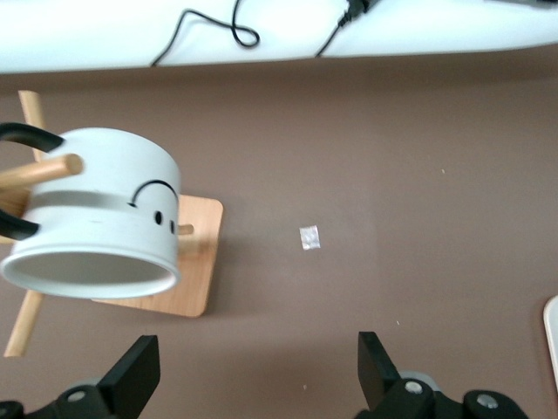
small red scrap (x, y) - small red scrap not visible
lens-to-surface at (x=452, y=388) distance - 426mm
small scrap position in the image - (x=309, y=237)
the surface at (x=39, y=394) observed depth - 431mm
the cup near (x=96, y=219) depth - 177mm
